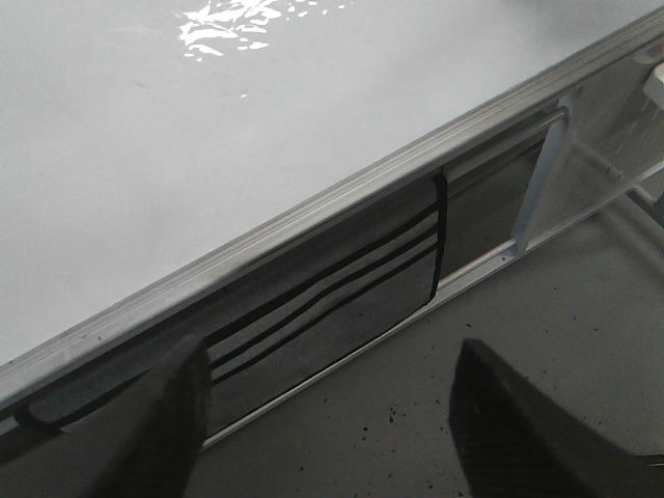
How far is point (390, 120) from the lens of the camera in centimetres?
32.5

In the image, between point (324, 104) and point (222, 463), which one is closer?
point (324, 104)

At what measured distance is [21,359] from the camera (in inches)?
11.57

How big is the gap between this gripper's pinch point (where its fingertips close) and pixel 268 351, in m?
0.416

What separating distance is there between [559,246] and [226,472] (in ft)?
2.865

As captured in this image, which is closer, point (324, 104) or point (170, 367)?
point (170, 367)

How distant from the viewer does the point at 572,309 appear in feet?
3.642

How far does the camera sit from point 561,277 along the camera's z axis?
1150 mm

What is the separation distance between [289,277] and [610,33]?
297 mm

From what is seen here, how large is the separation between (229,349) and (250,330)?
0.027 meters

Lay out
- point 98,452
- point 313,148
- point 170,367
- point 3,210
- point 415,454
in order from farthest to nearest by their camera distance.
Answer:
point 415,454
point 313,148
point 3,210
point 170,367
point 98,452

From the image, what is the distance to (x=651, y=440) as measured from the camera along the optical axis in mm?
963

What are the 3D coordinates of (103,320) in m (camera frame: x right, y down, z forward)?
(-0.135, 0.054, 0.303)

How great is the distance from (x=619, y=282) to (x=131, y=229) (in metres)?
1.124

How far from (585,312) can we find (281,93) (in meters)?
1.020

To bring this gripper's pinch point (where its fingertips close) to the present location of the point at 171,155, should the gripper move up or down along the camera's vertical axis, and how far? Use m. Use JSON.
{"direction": "up", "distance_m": 0.074}

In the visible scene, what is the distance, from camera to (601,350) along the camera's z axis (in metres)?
1.060

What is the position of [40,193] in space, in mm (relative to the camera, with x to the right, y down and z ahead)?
(-153, -18, 272)

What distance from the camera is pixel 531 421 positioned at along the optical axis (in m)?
0.081

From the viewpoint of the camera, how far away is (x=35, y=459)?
0.217 ft

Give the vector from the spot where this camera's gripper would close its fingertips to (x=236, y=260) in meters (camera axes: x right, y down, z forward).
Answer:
(-0.060, -0.013, 0.201)

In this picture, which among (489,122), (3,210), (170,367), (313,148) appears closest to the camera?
(170,367)

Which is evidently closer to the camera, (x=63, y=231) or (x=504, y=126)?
(x=63, y=231)

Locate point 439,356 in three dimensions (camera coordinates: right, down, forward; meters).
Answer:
(0.227, 0.273, 1.092)

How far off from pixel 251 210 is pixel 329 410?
84.5 cm

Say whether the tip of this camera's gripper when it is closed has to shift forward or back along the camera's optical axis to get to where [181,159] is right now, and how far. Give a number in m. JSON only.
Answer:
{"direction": "forward", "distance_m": 0.173}

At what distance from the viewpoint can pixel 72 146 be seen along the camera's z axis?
26.9cm
